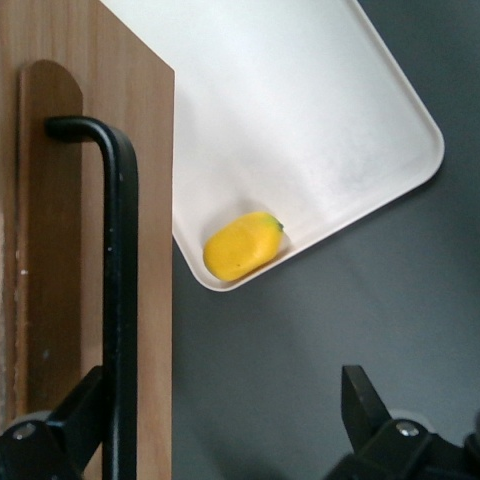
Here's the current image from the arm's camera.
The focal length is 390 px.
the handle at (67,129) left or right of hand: Left.
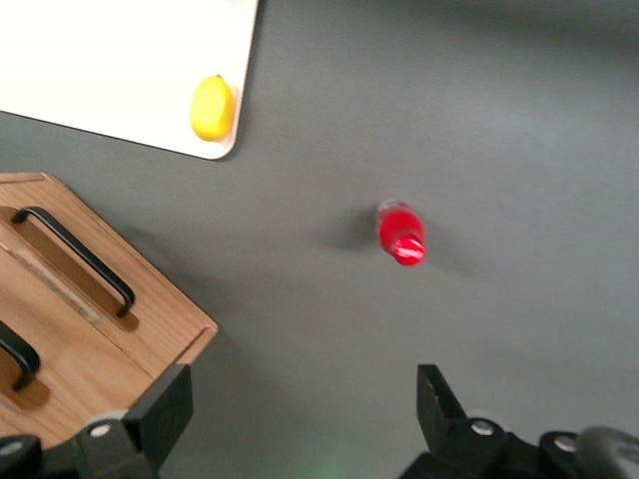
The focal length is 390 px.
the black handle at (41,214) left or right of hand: Left.
